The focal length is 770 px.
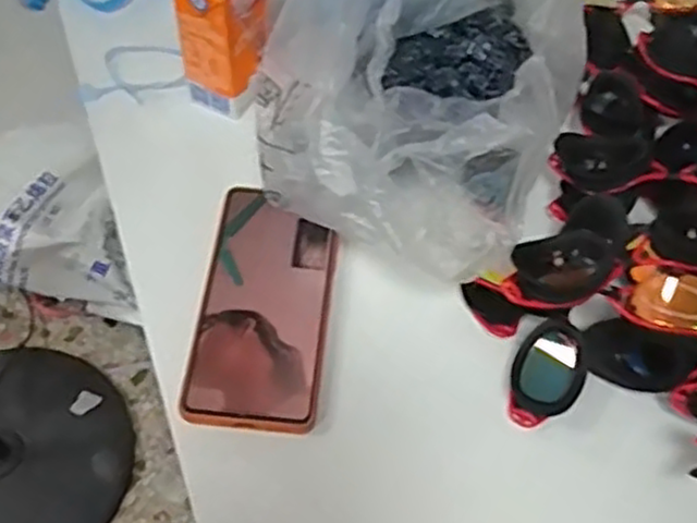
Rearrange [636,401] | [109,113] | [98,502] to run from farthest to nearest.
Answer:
[98,502] → [109,113] → [636,401]

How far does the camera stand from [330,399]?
0.445 m

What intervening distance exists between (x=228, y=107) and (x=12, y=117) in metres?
0.800

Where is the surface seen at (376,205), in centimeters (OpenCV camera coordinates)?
(1.5, -3.0, 41.3)

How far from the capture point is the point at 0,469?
1.144m

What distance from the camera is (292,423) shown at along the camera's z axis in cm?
43.6

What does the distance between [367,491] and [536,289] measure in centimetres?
14.9

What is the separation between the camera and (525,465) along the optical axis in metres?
0.430

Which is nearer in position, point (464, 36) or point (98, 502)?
point (464, 36)

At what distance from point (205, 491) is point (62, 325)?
3.356 feet

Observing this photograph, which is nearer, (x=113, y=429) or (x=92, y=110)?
(x=92, y=110)

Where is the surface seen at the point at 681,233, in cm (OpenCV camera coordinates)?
(20.5, -1.7, 47.0)

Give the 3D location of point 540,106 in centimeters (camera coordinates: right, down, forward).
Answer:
(11.2, -9.0, 44.4)

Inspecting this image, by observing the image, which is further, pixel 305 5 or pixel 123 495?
pixel 123 495

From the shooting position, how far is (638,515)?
41.7 cm

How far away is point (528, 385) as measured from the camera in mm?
451

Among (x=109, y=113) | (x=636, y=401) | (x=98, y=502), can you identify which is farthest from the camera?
(x=98, y=502)

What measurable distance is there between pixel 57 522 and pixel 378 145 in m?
0.927

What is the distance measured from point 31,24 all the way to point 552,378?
101.4cm

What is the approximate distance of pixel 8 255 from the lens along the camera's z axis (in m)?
1.041

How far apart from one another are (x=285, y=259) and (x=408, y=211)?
98mm

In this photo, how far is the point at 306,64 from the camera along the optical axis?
0.462m

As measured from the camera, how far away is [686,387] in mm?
433
